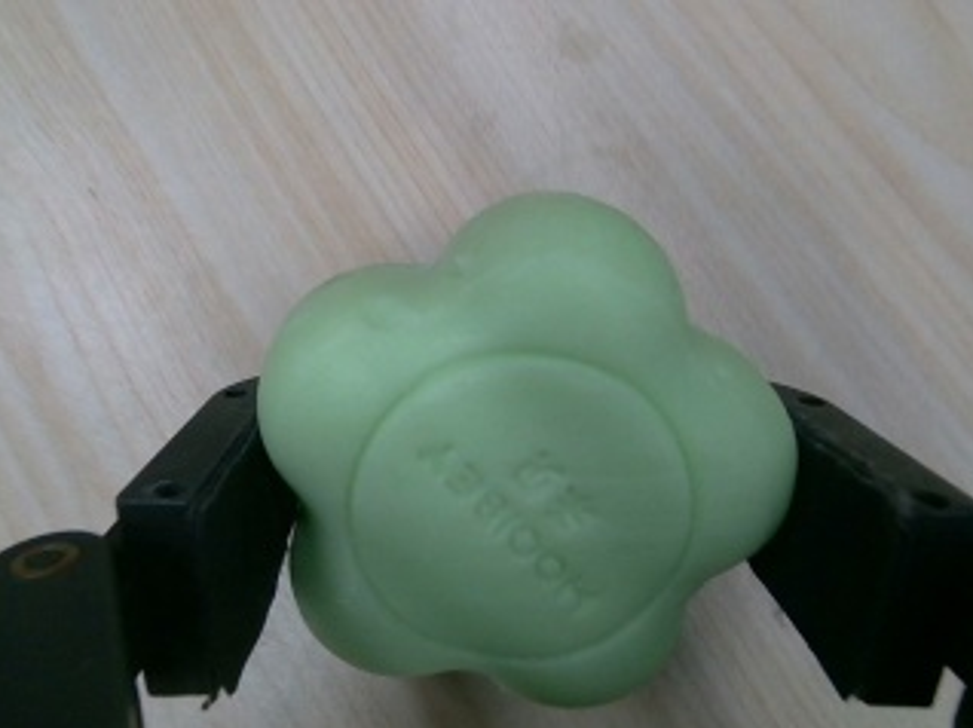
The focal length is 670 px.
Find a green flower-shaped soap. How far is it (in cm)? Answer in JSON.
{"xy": [530, 445], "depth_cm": 6.6}
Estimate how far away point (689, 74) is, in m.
0.125
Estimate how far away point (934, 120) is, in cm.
12.4
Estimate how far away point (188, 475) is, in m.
0.068
